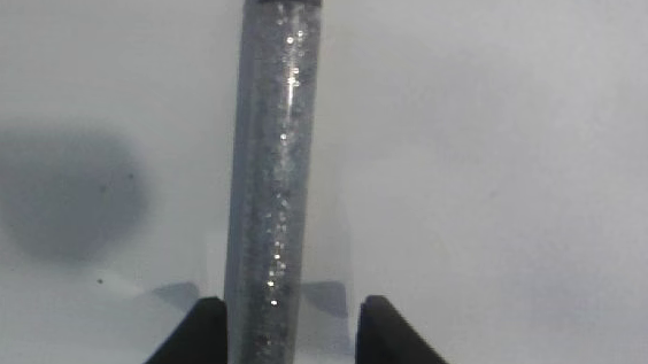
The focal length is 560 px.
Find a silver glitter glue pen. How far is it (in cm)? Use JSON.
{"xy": [278, 208], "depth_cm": 12.7}
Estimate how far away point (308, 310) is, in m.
0.135
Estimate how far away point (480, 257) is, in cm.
13.2
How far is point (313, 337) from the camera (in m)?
0.136
